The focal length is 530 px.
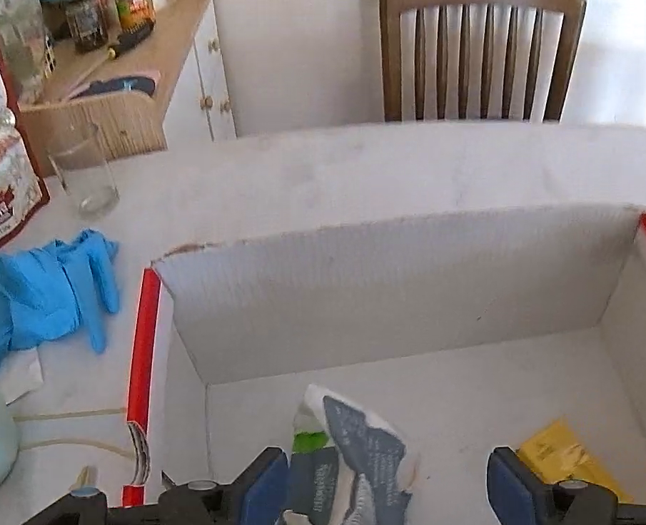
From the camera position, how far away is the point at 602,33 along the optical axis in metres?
1.095

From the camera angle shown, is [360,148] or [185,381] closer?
[185,381]

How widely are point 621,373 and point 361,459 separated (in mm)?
194

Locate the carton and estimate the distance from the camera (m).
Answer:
(395, 299), 0.300 m

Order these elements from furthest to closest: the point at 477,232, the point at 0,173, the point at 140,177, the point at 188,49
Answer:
the point at 188,49
the point at 140,177
the point at 0,173
the point at 477,232

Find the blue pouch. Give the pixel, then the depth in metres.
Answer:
[355, 498], 0.208 metres

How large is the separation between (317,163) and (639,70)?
3.727ft

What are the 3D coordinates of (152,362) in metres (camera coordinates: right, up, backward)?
(-0.077, -0.043, -0.228)

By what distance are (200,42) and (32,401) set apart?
2.195 feet

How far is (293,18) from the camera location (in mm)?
1054

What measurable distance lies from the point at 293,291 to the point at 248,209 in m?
0.189

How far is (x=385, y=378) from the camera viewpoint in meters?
0.325

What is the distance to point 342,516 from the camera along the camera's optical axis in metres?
0.201

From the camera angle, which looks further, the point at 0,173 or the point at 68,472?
the point at 0,173

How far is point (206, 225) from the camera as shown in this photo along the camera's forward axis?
45.1 cm

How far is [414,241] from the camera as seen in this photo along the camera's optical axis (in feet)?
0.902

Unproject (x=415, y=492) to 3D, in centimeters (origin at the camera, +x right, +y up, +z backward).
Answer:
(4.9, -12.5, -26.9)

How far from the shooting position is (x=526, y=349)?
0.329 m

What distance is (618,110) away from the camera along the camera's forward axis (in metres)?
1.248
